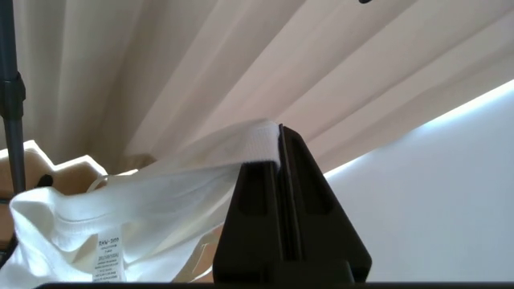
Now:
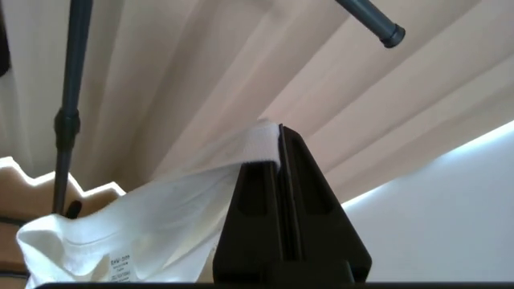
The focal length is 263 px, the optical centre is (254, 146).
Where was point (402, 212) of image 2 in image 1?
[380, 182]
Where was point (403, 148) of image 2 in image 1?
[384, 118]
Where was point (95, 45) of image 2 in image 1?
out of view
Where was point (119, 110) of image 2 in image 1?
[83, 76]
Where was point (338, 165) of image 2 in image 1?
[319, 136]
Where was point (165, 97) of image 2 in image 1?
[134, 62]
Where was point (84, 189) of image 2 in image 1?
[55, 163]
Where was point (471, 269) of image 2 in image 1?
[440, 235]
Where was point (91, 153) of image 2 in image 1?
[56, 124]
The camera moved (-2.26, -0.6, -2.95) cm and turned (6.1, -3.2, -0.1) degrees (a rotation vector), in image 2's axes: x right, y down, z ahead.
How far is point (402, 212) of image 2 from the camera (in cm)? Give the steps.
Match in image 1: (380, 182)
Lens distortion: small
Without the rotation = (380, 182) rotated by (-6.1, 3.2, 0.1) degrees = (401, 213)
Shift in x = 401 - 402 = -1 px, too small to triangulate
Depth by eye ≈ 93.1 cm
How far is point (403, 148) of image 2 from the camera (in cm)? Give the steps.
Match in image 1: (384, 118)
Lens distortion: small
Without the rotation = (384, 118) rotated by (-6.1, 3.2, 0.1) degrees = (402, 146)
Shift in y = 146 - 148 = -2 px, too small to triangulate
Depth by eye ≈ 87.2 cm
